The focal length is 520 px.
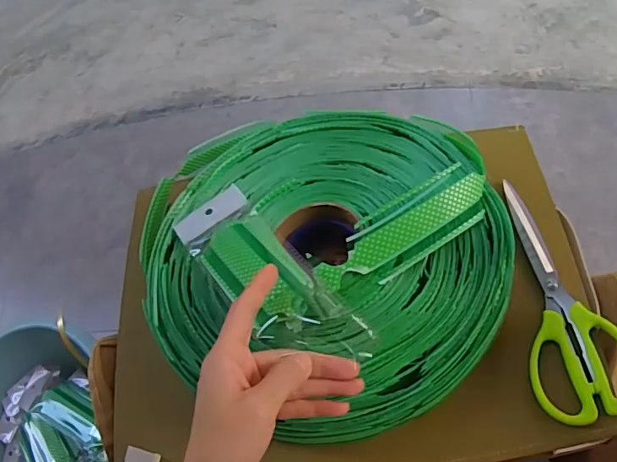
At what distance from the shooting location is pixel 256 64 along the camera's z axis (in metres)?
1.426

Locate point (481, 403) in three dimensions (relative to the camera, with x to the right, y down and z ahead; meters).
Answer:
(0.137, 0.138, 0.383)

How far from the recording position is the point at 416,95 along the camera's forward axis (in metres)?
1.241

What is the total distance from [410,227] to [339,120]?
164 mm

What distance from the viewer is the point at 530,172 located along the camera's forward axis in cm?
49.6

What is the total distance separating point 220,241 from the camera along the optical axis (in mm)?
432

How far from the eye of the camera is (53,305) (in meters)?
1.205

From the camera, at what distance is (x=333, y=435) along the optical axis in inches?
13.91

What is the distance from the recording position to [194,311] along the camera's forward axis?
42.7cm

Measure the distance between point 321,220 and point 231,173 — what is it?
0.109 m

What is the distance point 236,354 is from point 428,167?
0.256 m

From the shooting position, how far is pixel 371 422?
1.147ft

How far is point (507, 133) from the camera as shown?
529 millimetres

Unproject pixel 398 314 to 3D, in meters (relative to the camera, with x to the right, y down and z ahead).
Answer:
(0.069, 0.064, 0.390)

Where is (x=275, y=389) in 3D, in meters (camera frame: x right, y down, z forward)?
(-0.020, 0.089, 0.286)
